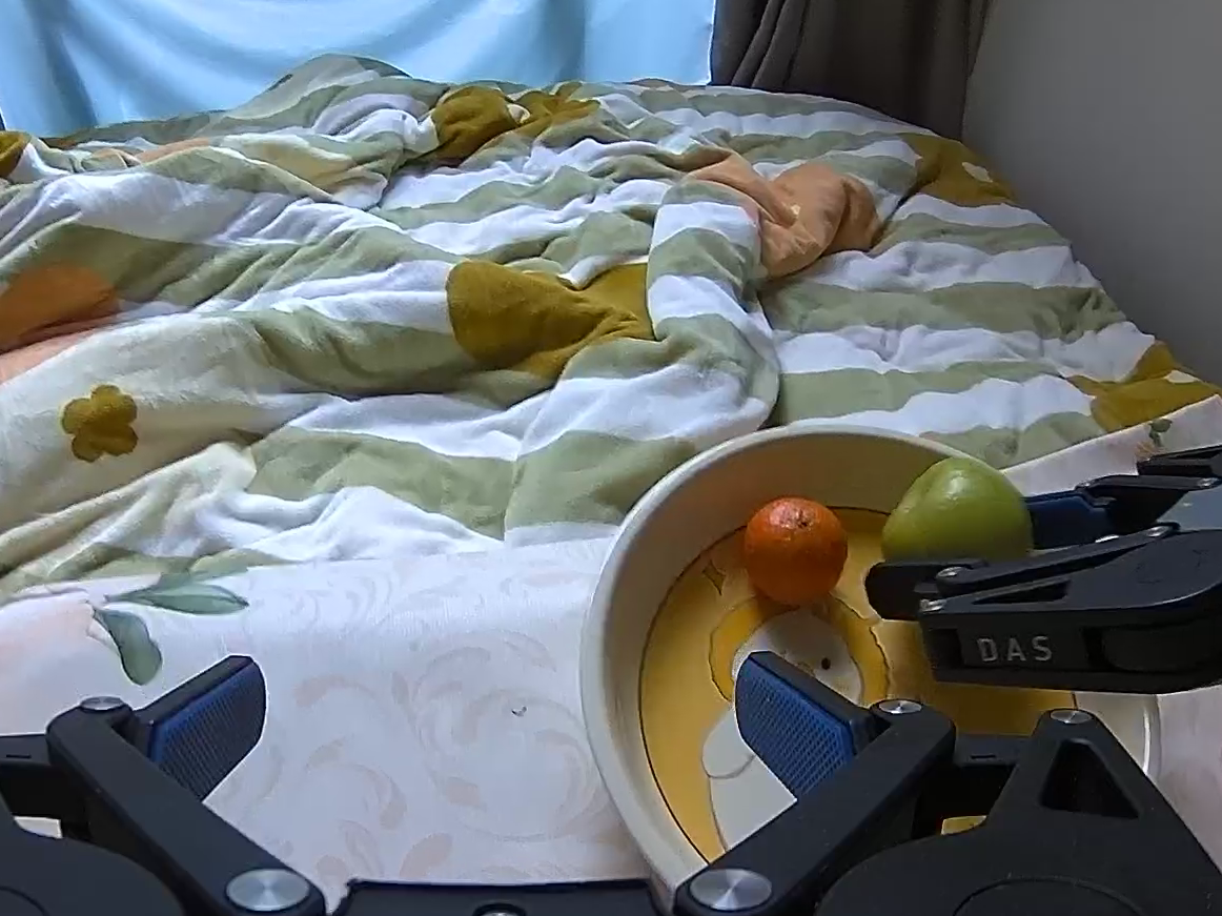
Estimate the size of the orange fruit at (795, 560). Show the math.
Physical size ≈ 3.4 cm
Opposite edges: (795, 497), (795, 606)
Size in pixels = 606 − 497 = 109 px
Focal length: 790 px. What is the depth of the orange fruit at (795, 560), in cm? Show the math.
Distance from the camera = focal length × physical size ÷ size in pixels = 790 × 3.4 ÷ 109 = 24.6 cm
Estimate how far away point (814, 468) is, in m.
0.264
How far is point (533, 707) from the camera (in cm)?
23.3
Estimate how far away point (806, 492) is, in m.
0.266
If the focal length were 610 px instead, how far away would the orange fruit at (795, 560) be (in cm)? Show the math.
Distance from the camera = focal length × physical size ÷ size in pixels = 610 × 3.4 ÷ 109 = 19.0 cm
